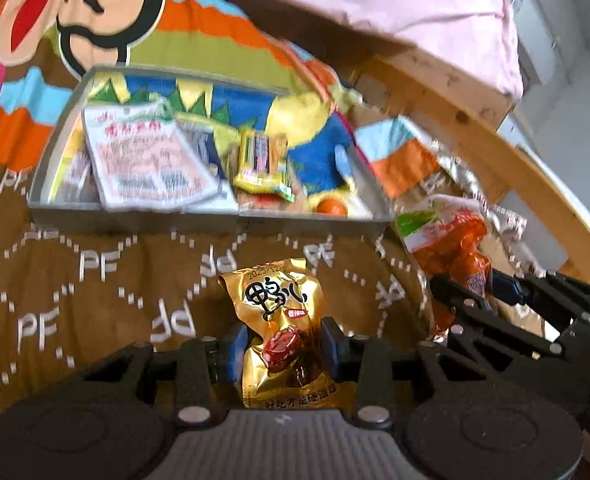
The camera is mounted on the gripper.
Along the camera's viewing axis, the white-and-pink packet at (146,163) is 8.7 inches out.
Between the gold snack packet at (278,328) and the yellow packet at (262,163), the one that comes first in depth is the gold snack packet.
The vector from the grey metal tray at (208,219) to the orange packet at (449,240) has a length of 7.1 inches.
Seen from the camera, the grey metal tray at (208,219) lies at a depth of 9.2 inches.
